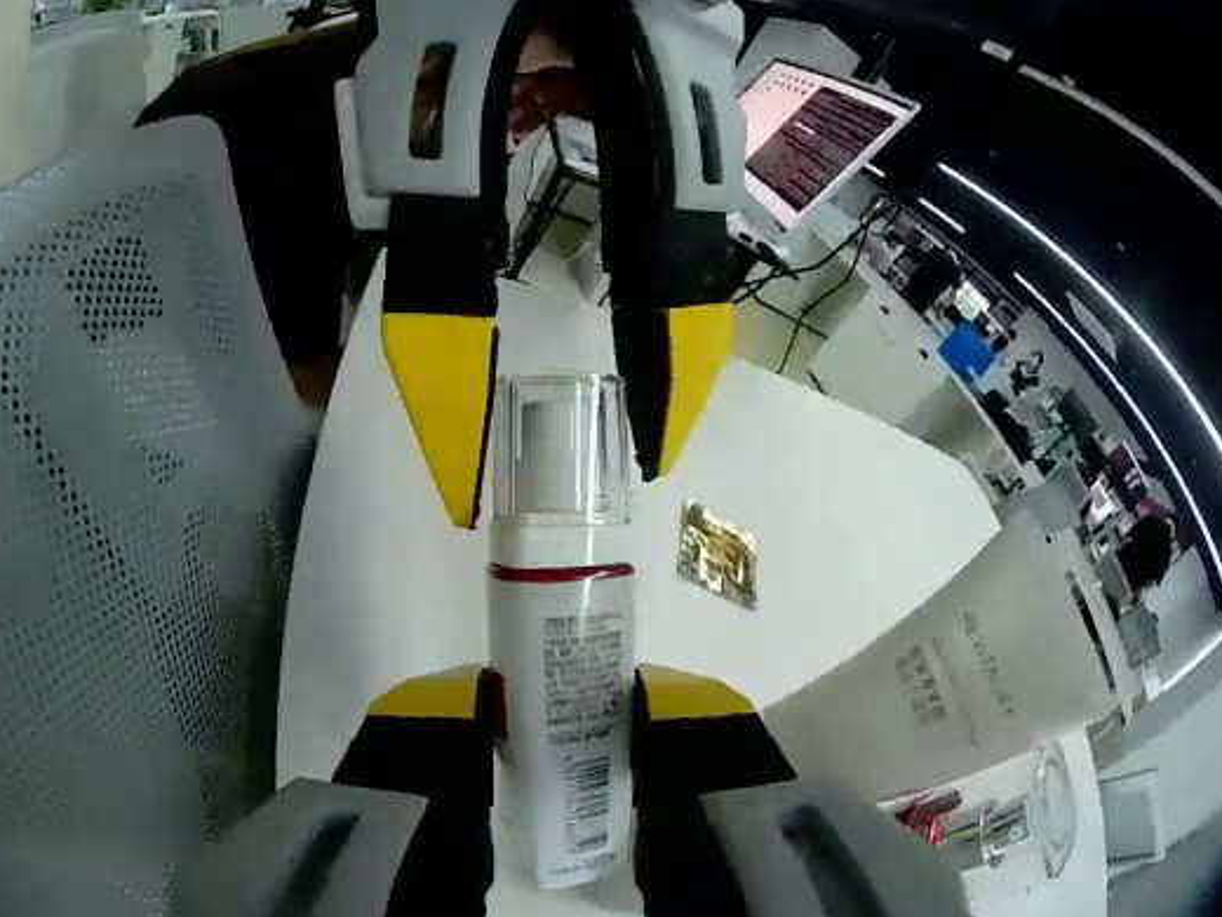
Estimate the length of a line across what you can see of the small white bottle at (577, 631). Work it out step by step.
Real size ~ 3.0 cm
Edge pixels: (489, 631), (633, 631)
Size in the image = 633 - 489 = 144 px
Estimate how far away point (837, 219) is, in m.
2.839
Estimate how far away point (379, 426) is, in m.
0.261
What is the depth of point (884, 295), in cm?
240.4
